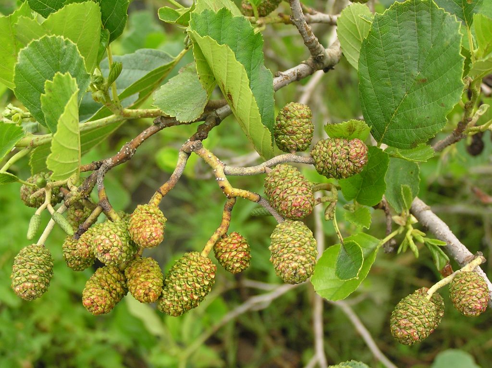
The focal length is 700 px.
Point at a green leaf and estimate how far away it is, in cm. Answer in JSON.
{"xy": [242, 53], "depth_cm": 23.8}
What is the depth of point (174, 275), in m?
0.220
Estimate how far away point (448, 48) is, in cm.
21.9
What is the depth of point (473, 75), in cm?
23.6
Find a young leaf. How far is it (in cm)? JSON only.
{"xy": [236, 91], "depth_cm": 22.2}
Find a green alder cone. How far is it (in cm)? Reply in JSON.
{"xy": [293, 251], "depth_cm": 21.2}
